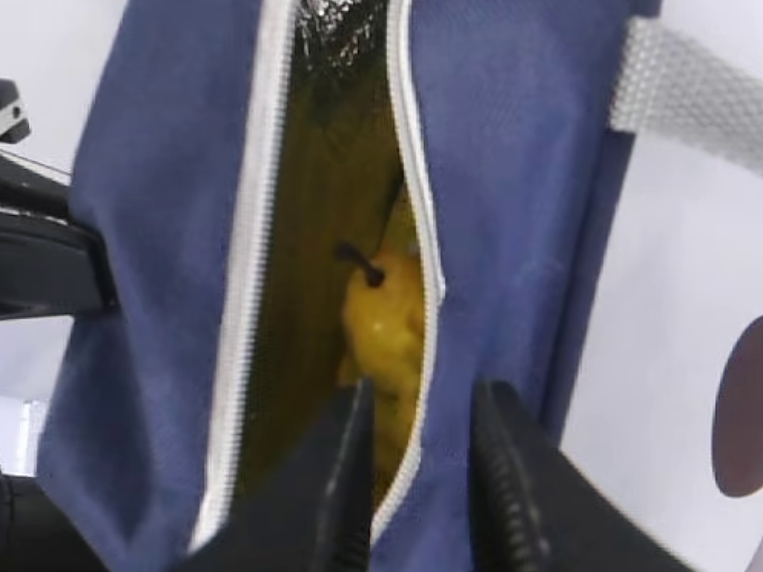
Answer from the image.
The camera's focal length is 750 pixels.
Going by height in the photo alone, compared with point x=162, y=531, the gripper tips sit higher.
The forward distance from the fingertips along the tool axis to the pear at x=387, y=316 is 3.2 inches.
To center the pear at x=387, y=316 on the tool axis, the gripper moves 0.3 inches left and 0.9 inches down.
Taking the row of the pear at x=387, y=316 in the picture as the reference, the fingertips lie below it.
